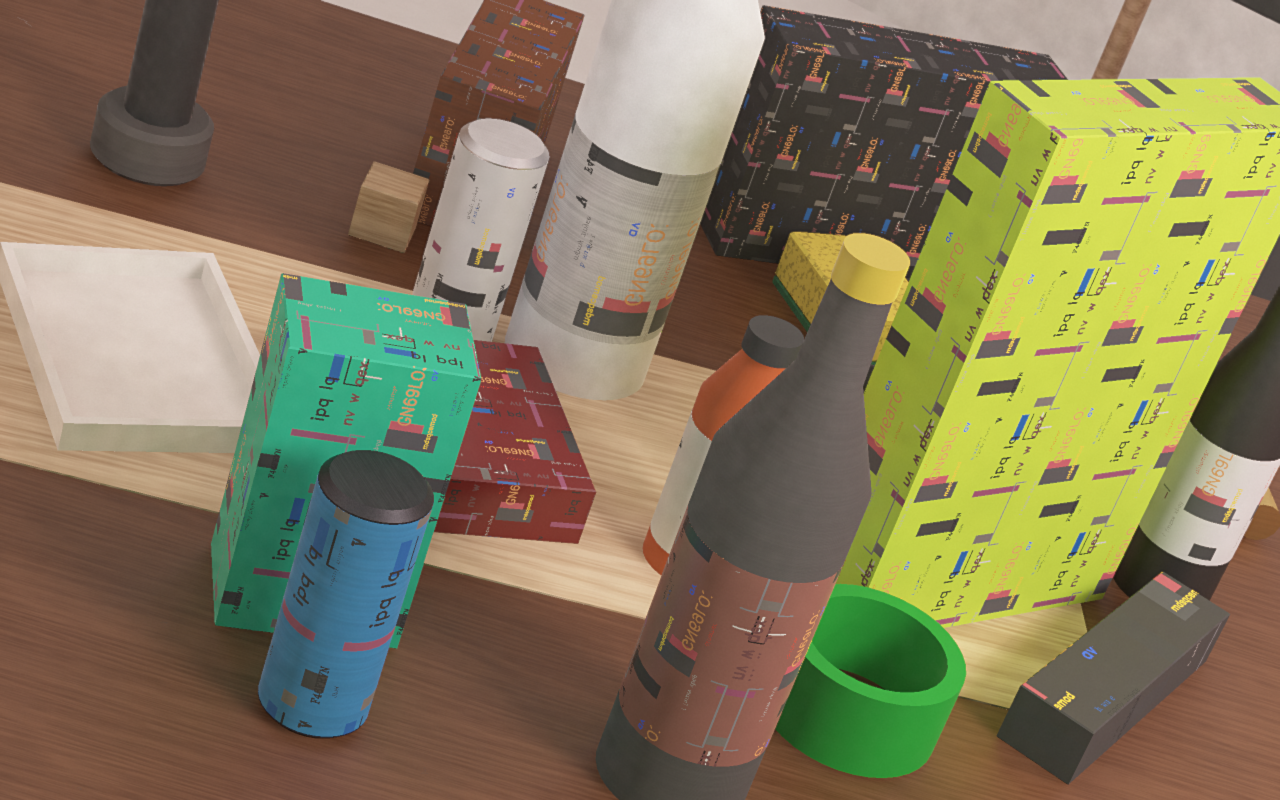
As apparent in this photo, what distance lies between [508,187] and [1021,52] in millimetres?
465

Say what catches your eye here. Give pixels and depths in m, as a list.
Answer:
- box [1112,677]: 1.378 m
- can [482,219]: 1.472 m

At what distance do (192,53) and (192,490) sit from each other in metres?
0.340

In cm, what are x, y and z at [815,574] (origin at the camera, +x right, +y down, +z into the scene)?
(7.8, 7.8, 115.7)

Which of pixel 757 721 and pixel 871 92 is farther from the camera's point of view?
pixel 871 92

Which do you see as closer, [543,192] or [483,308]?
[483,308]

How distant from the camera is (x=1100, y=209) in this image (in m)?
1.283

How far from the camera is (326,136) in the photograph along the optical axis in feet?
5.608

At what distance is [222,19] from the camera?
5.938ft

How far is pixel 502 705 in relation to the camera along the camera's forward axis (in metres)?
1.266

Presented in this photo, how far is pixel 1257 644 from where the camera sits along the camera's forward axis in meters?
1.520

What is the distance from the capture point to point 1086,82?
1301mm

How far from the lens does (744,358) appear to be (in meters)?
1.343

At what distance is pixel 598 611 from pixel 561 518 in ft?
0.195

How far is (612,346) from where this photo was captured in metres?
1.509

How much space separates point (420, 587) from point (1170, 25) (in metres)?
3.100

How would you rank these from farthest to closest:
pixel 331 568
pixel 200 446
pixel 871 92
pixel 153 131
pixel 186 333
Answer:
pixel 871 92 → pixel 153 131 → pixel 186 333 → pixel 200 446 → pixel 331 568

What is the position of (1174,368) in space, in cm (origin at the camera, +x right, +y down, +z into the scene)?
(29.0, -1.7, 140.4)
